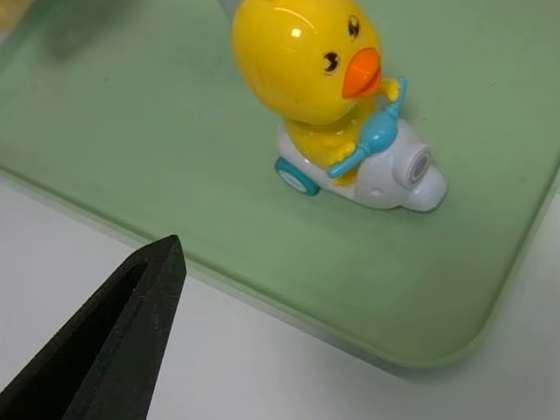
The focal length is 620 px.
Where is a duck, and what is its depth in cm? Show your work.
Location: (306, 36)
Opposite edges: (258, 100), (366, 14)
Span in the image = √((366 − 258)² + (100 − 14)²) = 138 px
Actual span ≈ 5.2 cm
Distance from the camera = focal length × actual span ÷ span in the image = 620 × 5.2 ÷ 138 = 23.4 cm
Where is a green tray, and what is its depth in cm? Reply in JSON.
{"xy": [107, 109], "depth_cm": 38.3}
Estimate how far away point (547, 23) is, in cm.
32.7
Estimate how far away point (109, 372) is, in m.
0.084
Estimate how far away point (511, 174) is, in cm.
30.0
